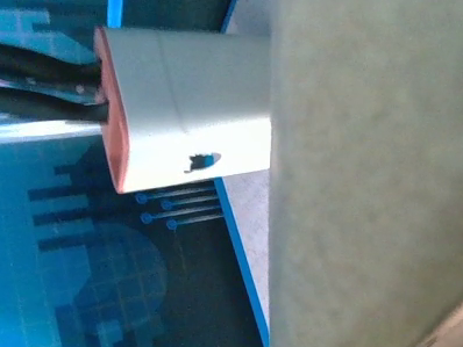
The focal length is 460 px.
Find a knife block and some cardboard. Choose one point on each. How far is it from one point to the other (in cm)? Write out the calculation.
Knife block: at (185, 92), depth: about 42.2 cm
Cardboard: at (449, 92), depth: about 4.7 cm
Difference in the image plane: about 15.6 cm
Depth difference = 42.2 - 4.7 = 37.5 cm
Total distance = sqrt(difference in the image plane^2 + depth difference^2) = sqrt(15.6^2 + 37.5^2) = 40.6 cm
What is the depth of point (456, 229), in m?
0.047
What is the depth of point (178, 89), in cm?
41.9
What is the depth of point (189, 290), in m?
0.755
